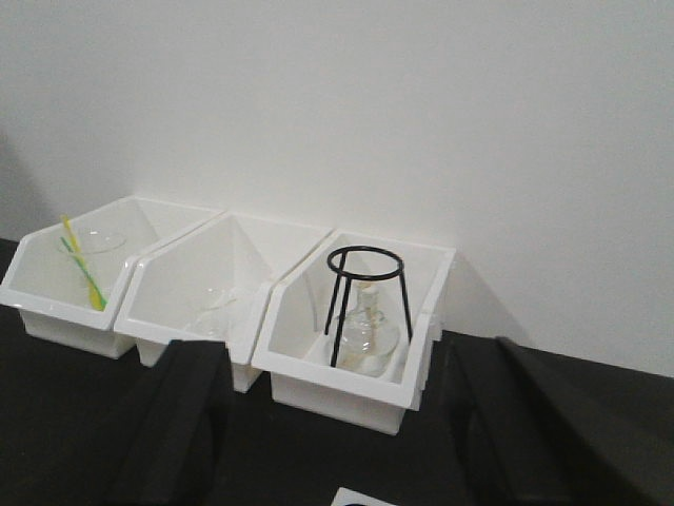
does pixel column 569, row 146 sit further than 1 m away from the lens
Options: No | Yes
No
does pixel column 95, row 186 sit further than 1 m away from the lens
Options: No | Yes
No
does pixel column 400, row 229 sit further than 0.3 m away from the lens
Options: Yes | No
Yes
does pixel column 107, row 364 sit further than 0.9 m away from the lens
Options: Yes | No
No
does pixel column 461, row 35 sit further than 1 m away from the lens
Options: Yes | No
No
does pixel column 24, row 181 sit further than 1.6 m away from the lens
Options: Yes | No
No
